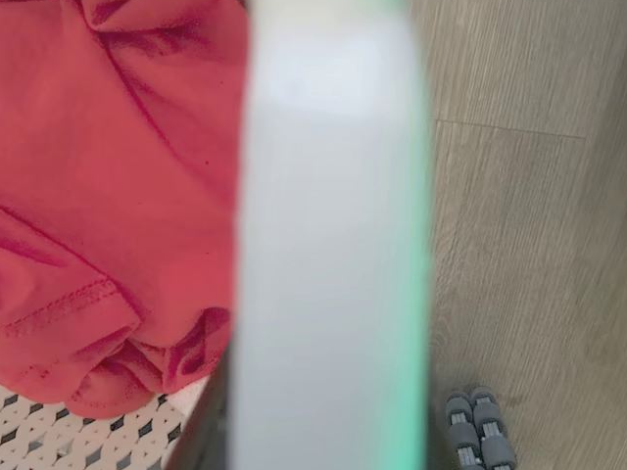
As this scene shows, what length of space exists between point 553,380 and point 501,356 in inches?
2.27

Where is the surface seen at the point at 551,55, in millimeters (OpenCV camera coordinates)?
(184, -139, 364)

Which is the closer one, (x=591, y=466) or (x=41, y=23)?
(x=41, y=23)

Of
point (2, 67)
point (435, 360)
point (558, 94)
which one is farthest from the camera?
point (435, 360)

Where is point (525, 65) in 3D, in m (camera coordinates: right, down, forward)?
(0.166, -0.133, 0.369)

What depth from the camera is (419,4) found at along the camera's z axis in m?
0.36

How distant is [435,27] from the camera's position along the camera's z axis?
369 millimetres

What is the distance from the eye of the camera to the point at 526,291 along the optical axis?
436 millimetres

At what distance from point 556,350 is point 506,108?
230mm

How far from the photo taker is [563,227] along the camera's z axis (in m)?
0.41

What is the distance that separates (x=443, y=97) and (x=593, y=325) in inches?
9.83

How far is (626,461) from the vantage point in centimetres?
49.7

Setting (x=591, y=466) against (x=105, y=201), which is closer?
(x=105, y=201)

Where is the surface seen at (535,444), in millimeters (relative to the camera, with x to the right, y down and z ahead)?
(218, 205, 491)

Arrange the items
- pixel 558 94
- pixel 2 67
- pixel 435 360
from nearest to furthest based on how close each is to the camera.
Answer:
pixel 2 67 < pixel 558 94 < pixel 435 360

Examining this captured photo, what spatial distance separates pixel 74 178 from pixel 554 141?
0.36 meters

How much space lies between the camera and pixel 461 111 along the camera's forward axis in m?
0.39

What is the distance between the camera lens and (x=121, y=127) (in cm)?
15.3

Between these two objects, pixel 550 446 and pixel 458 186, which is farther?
pixel 550 446

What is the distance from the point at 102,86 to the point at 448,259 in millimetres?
344

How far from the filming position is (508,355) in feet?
1.50

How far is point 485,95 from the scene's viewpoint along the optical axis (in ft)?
1.25

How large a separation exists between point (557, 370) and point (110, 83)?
1.517 feet
